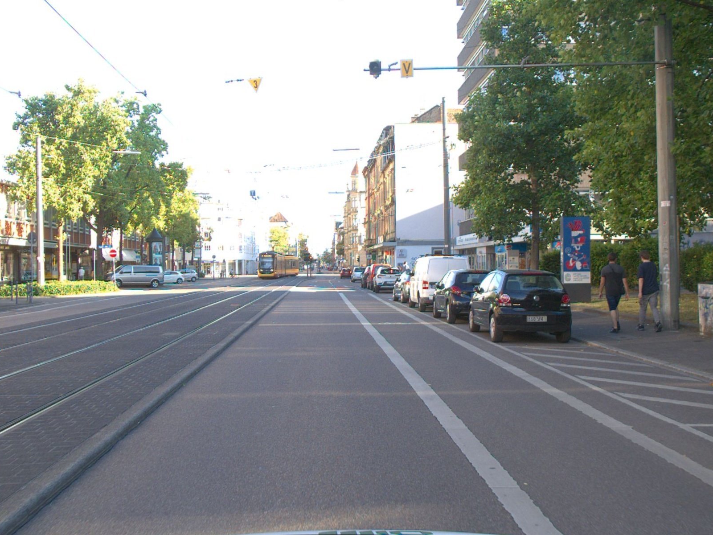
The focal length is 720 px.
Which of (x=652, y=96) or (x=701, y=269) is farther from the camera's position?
(x=701, y=269)

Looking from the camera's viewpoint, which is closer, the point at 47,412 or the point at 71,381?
the point at 47,412

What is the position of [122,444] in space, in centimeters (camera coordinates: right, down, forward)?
(-209, 150, 637)

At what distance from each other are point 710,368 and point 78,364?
994cm

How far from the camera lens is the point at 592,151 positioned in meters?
20.8

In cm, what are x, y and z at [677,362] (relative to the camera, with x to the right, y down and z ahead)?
(524, 148, 1191)

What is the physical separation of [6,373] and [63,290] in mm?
40202

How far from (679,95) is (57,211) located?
47976mm

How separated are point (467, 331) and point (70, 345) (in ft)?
30.3

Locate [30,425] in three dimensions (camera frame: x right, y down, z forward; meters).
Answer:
(-3.35, 1.55, 7.32)

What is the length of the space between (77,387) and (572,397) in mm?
6427

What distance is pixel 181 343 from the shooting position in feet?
49.5

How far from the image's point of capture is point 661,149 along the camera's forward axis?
54.1 ft

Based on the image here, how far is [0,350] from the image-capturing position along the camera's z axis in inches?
558

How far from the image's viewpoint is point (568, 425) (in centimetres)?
742

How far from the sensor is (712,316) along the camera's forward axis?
48.8 feet

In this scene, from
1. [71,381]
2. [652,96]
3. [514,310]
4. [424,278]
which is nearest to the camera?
[71,381]

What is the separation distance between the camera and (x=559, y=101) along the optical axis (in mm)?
29740

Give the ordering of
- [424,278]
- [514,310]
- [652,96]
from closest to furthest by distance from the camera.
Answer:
[514,310]
[652,96]
[424,278]

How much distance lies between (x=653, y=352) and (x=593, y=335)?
3000mm

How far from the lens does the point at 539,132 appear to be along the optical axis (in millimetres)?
29671

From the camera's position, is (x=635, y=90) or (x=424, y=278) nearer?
(x=635, y=90)

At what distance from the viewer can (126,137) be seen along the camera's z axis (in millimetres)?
63307
